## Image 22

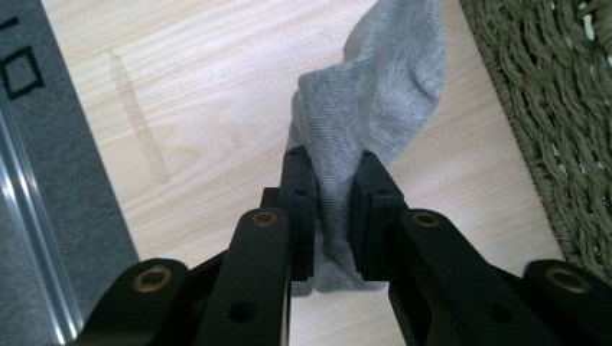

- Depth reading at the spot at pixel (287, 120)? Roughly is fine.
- About 7 inches.
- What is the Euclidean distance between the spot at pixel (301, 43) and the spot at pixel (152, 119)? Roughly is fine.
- About 4 inches.
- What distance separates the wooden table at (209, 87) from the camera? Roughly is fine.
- About 7 inches.
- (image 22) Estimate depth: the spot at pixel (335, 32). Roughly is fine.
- About 7 inches.
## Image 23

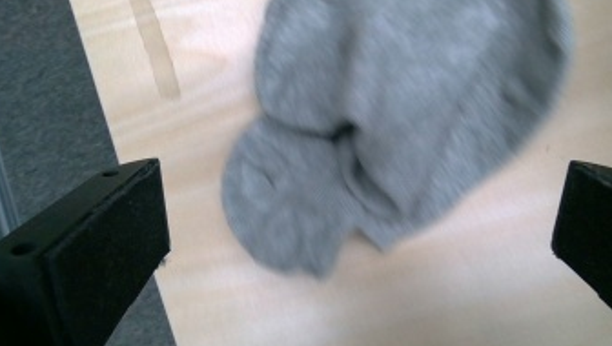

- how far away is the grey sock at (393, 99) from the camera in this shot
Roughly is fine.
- About 6 inches.
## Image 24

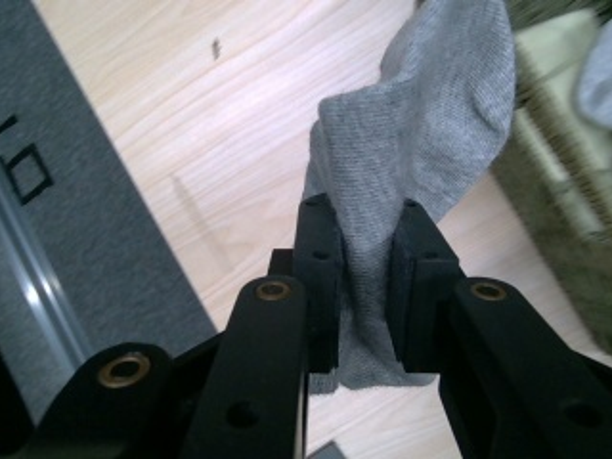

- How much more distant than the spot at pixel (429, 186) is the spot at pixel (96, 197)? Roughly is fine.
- About 36 inches.
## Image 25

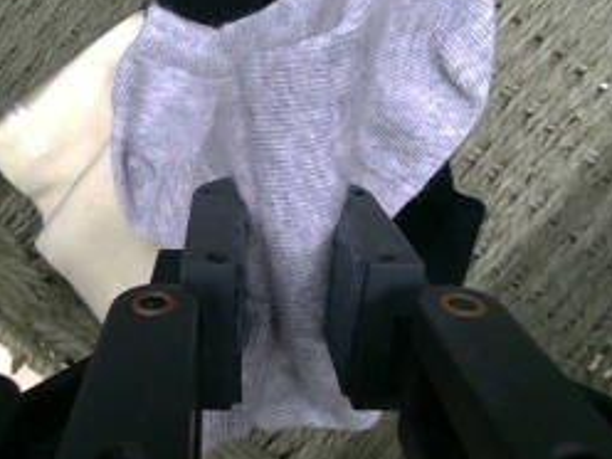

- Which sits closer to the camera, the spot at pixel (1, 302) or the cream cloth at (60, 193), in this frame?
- The spot at pixel (1, 302).
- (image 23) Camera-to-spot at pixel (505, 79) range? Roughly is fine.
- About 6 inches.
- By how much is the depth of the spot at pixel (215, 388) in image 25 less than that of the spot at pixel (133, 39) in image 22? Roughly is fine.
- 4 inches.
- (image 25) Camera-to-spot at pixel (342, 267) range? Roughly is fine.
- About 4 inches.
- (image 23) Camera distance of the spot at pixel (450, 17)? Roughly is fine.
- About 6 inches.
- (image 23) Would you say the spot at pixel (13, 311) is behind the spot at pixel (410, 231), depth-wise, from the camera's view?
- No.
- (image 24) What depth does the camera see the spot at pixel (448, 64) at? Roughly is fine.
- About 4 inches.
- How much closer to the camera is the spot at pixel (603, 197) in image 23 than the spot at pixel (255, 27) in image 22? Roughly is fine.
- 4 inches.
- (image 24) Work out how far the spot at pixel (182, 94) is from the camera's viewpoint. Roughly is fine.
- About 13 inches.
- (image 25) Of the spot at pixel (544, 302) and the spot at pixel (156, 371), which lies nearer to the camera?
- The spot at pixel (156, 371).
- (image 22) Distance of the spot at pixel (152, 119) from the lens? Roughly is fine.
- About 8 inches.
